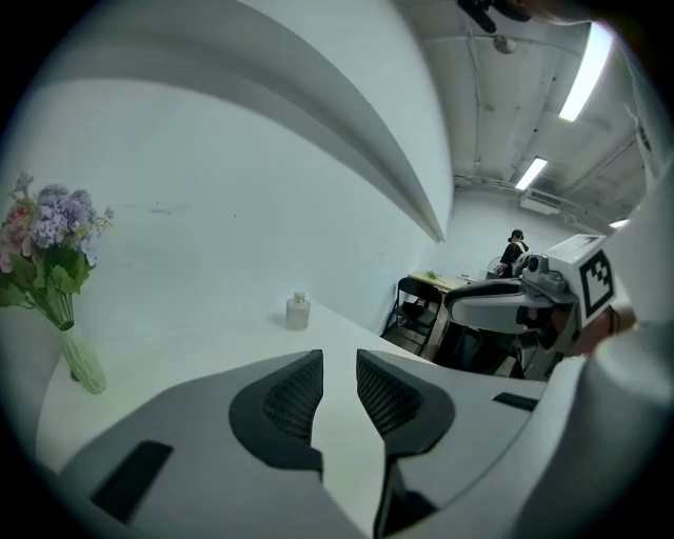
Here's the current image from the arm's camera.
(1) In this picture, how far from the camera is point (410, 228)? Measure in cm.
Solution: 144.9 cm
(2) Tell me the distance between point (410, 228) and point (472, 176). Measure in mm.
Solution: 3122 mm
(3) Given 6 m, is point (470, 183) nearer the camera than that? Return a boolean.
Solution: true
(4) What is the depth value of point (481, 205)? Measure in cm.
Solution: 304.3 cm
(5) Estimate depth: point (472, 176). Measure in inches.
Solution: 104.9 in
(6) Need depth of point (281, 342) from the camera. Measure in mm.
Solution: 369 mm
